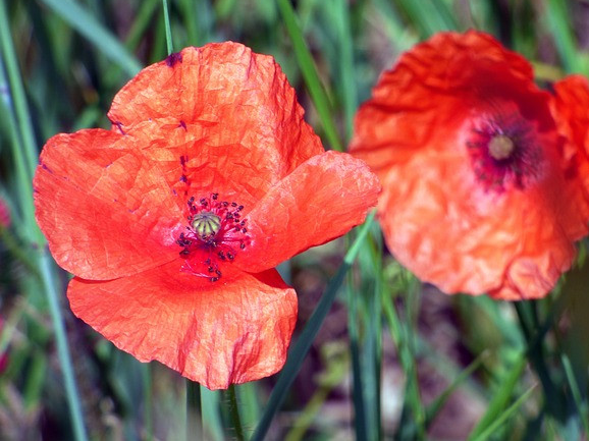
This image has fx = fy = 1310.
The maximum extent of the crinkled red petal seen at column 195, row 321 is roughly 4.4 centimetres.
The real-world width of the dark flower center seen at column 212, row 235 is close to 1.7 centimetres.
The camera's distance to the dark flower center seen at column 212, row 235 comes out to 28.1 centimetres.
